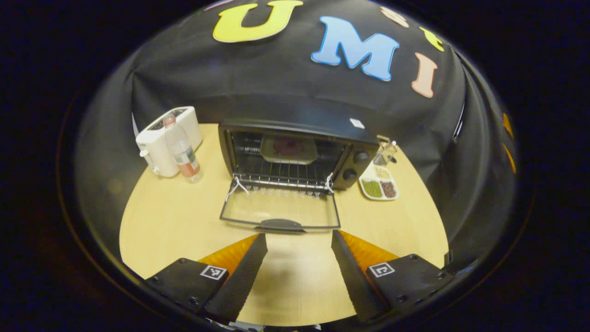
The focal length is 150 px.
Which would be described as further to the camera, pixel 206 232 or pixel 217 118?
pixel 217 118

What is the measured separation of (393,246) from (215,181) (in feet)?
1.84

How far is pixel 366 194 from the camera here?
405mm

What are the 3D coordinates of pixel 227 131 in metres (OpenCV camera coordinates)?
(-0.136, -0.087, 0.266)

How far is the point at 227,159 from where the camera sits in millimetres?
325

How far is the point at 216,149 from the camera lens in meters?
0.49

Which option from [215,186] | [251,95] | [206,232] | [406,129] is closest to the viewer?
[206,232]

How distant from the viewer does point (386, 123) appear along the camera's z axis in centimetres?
60.3

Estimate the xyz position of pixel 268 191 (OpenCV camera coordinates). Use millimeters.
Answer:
(-71, 66, 387)

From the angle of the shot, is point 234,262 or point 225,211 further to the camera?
point 225,211

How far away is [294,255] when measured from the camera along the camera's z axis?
0.887 ft

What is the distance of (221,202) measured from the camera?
342mm

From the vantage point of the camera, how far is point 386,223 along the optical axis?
34.5 cm

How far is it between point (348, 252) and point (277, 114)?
32.6 cm

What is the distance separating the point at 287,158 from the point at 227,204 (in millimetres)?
210

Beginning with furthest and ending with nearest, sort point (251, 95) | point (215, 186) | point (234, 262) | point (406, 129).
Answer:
1. point (406, 129)
2. point (251, 95)
3. point (215, 186)
4. point (234, 262)

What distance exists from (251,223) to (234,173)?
0.537 feet

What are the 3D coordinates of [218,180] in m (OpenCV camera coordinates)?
(-0.229, 0.038, 0.394)

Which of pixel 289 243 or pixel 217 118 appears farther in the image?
pixel 217 118

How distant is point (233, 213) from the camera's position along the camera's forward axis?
0.32 meters

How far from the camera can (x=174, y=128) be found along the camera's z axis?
0.25 m

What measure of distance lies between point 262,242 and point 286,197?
0.803ft

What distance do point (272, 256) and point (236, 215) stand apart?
14.1 centimetres
